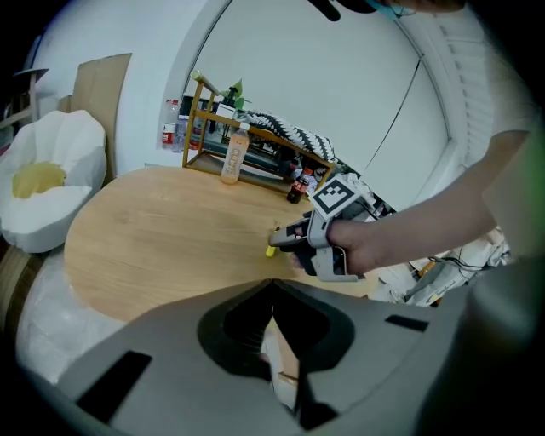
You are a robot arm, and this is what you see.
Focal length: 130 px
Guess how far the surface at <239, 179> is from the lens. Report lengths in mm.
540
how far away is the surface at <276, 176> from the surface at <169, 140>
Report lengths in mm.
756
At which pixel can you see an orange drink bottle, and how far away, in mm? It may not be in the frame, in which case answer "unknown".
<232, 154>, 398 millimetres
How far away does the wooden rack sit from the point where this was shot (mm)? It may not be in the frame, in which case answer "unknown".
718
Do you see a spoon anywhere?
no
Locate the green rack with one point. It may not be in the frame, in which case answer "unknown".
unknown
